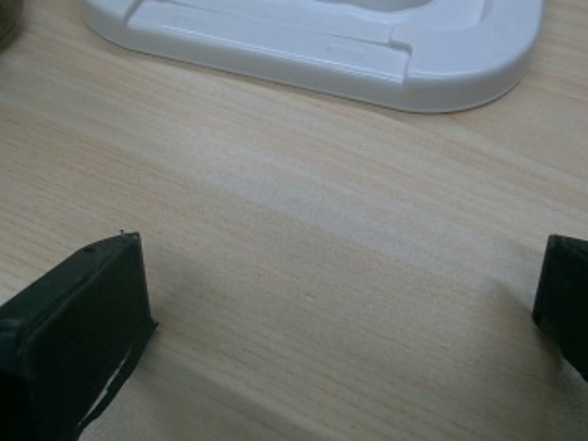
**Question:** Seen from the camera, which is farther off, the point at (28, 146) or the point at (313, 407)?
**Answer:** point at (28, 146)

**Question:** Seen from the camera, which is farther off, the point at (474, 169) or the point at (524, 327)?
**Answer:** point at (474, 169)

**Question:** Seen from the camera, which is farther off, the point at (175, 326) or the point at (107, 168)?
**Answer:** point at (107, 168)

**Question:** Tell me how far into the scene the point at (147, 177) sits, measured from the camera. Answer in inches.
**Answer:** 4.6

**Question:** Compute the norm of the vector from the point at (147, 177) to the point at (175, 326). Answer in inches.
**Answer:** 1.8

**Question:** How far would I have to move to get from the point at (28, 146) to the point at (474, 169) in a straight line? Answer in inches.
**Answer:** 5.3

